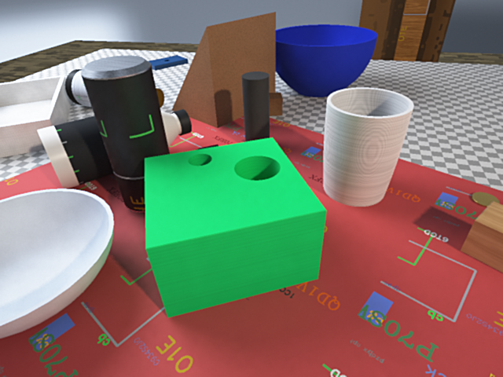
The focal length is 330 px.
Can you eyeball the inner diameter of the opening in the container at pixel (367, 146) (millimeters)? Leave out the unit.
65
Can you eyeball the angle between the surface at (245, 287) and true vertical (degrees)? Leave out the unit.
0
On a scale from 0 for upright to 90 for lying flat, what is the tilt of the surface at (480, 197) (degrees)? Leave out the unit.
90
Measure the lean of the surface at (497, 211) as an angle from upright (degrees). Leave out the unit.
90
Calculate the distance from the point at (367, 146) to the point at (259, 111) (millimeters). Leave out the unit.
148
